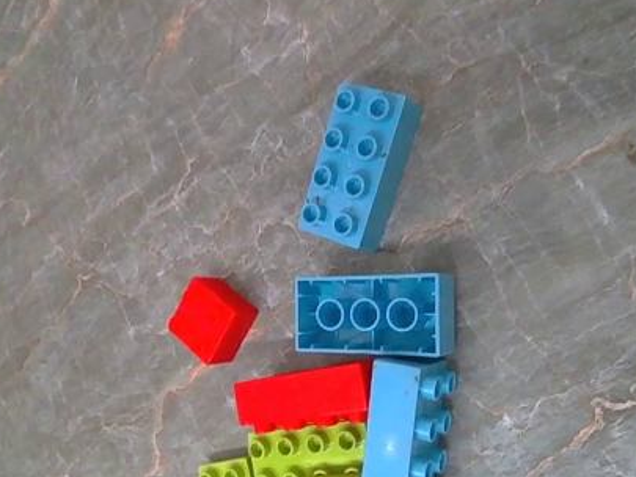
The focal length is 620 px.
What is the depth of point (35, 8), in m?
0.393
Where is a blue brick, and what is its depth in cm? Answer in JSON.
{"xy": [407, 416], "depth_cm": 22.8}
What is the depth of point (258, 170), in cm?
30.2
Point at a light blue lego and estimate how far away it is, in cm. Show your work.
Pixel: (372, 124)
Edge pixels: (336, 243), (382, 91)
Span in the image = sqrt((382 - 336)^2 + (243 - 91)^2) = 159 px
Actual span ≈ 6.3 cm
Distance = focal length * actual span / span in the image = 620 * 6.3 / 159 = 24.6 cm
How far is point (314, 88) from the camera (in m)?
0.285
